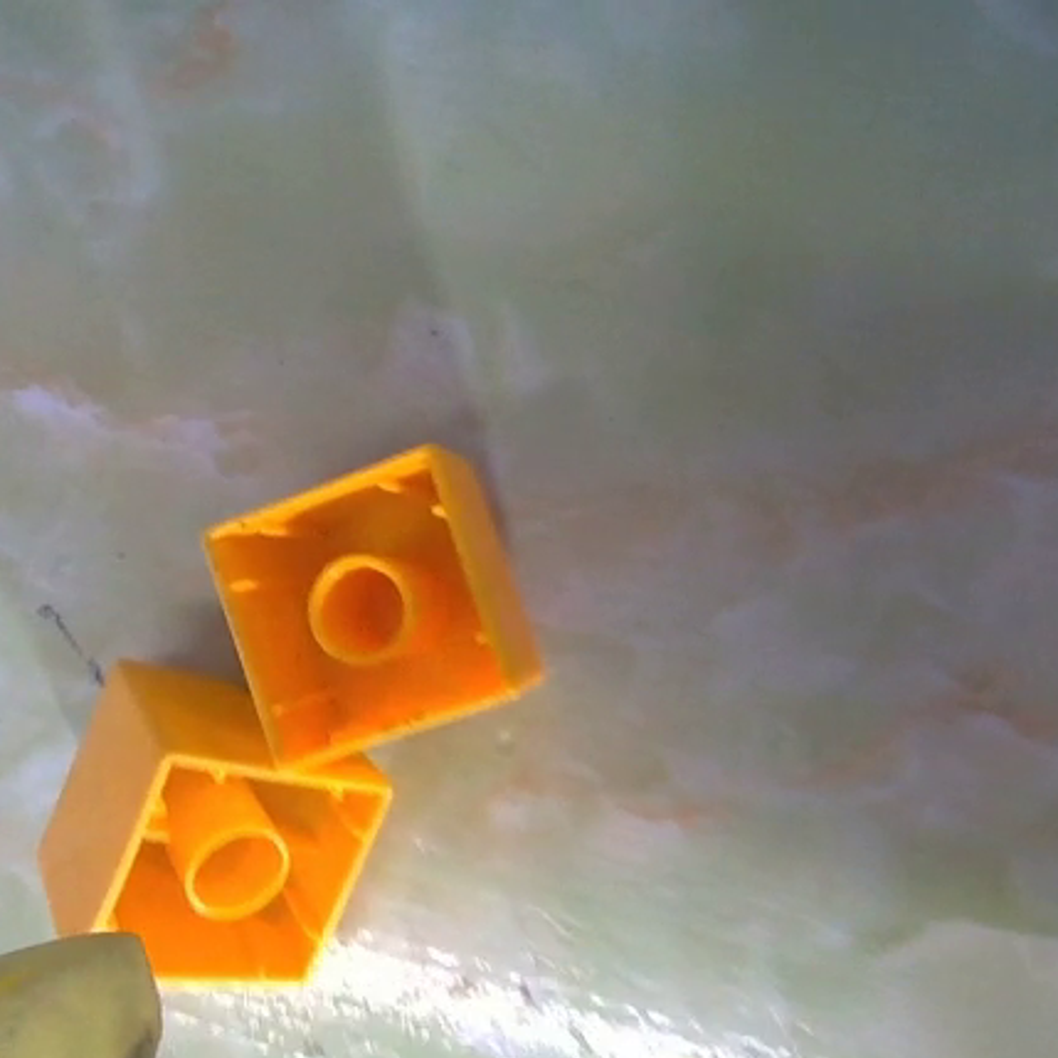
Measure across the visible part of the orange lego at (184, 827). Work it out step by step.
True size ≈ 4.1 cm
Edges: (69, 775), (343, 899)
Apparent size = √((343 − 69)² + (899 − 775)²) = 301 px
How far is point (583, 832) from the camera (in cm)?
13.6
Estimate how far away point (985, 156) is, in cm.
12.6
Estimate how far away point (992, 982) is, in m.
0.129
